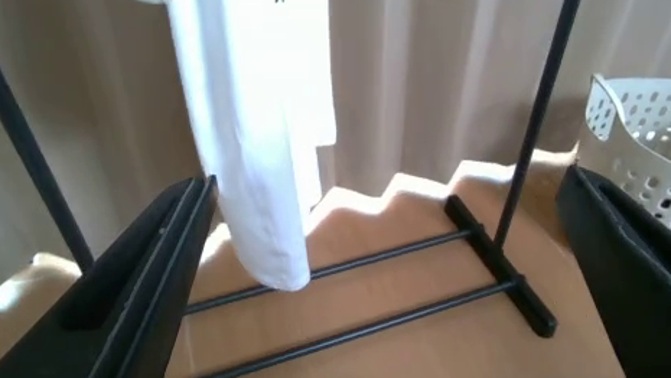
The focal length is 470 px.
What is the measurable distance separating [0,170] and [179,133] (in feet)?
1.038

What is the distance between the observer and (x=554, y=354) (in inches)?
34.52

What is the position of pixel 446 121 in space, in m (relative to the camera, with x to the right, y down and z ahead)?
(0.264, -0.159, 1.114)

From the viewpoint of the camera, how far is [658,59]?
122.5cm

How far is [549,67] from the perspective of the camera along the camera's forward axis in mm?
747

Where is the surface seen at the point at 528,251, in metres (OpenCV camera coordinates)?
(0.453, 0.146, 1.084)

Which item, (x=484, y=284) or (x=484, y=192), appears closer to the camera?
(x=484, y=284)

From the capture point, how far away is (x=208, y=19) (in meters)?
0.368

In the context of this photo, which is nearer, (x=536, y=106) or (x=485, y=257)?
(x=536, y=106)

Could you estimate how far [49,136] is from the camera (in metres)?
0.848

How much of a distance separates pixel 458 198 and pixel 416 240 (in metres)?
0.170

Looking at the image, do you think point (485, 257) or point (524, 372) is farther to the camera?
point (485, 257)

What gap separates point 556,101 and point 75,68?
1.083 metres

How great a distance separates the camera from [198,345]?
91.0cm

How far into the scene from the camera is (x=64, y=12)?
736 millimetres

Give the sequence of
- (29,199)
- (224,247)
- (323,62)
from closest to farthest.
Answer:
(323,62)
(29,199)
(224,247)

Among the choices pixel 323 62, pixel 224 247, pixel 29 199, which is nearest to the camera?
pixel 323 62

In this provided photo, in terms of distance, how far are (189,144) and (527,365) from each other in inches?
30.53

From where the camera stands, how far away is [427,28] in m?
0.987

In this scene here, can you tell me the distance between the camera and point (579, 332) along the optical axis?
0.910m

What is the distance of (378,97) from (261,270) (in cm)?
52.8

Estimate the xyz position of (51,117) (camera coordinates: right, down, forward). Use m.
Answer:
(-0.488, -0.123, 0.832)

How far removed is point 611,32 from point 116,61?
1068 millimetres
